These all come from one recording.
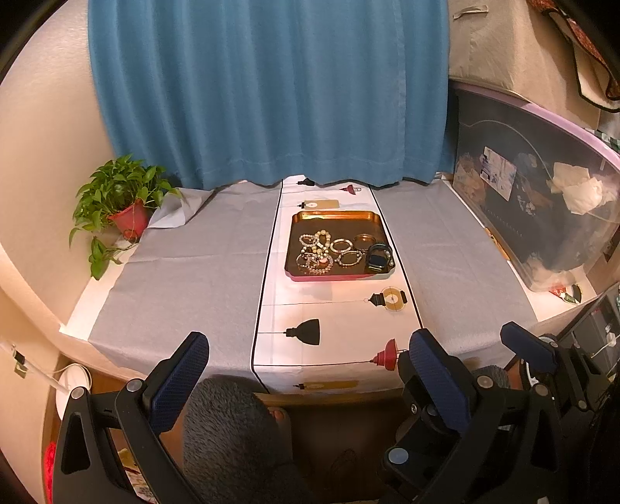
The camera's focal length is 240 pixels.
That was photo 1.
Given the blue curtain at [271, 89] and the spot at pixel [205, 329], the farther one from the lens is the blue curtain at [271, 89].
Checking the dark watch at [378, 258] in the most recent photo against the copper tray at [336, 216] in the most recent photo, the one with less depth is the dark watch.
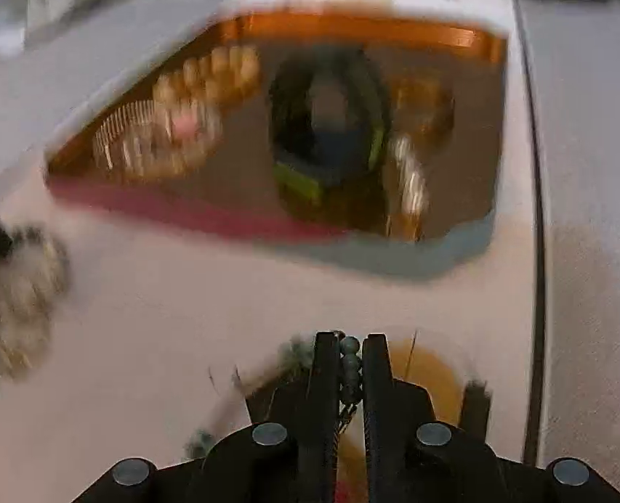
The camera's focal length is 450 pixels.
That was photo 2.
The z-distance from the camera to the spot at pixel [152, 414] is 13.9 cm.
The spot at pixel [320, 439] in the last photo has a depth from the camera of 7.4 cm.
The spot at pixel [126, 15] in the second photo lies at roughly 49.4 cm from the camera.
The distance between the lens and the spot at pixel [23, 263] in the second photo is 19.6 cm.
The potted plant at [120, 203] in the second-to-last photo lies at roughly 59.6 cm from the camera.
